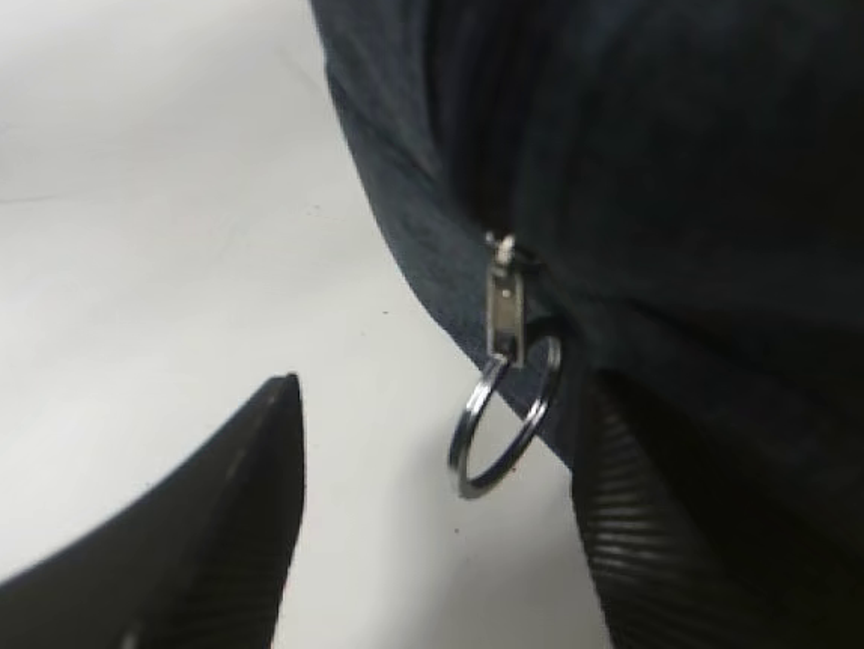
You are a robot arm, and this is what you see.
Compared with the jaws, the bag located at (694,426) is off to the right.
